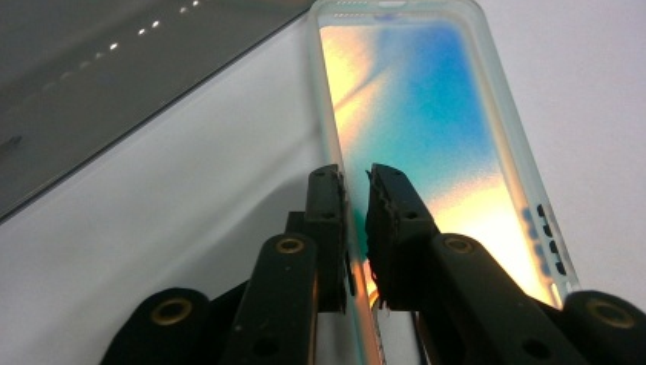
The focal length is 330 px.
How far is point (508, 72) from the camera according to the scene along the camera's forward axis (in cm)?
14.4

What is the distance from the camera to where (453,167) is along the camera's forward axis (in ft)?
0.411

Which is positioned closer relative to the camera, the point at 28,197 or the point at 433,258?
the point at 433,258

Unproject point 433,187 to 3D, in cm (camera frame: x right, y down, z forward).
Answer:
(4.0, 0.2, 12.1)

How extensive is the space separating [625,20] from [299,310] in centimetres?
21.5

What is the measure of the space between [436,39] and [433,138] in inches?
1.92

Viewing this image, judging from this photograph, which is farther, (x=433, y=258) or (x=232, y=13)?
(x=232, y=13)

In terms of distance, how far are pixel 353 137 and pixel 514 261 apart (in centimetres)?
6.8

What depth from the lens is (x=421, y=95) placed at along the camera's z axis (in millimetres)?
133

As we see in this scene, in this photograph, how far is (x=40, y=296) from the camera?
0.309 ft

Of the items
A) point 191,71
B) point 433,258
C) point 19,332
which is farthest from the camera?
point 191,71

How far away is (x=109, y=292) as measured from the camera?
9.7 centimetres

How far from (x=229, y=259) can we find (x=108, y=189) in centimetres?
4.5

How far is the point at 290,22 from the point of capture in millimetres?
134

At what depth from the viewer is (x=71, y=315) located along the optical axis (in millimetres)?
94

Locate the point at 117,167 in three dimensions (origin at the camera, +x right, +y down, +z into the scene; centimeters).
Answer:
(-6.7, -0.5, 10.8)

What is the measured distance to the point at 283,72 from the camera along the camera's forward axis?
0.419 ft

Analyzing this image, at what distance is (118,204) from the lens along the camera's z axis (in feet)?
0.344

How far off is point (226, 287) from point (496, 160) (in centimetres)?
10.8

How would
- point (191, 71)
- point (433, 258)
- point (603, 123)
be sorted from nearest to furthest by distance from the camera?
point (433, 258) < point (191, 71) < point (603, 123)

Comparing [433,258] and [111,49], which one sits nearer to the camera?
[433,258]

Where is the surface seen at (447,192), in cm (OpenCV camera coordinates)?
(4.5, 0.4, 12.2)
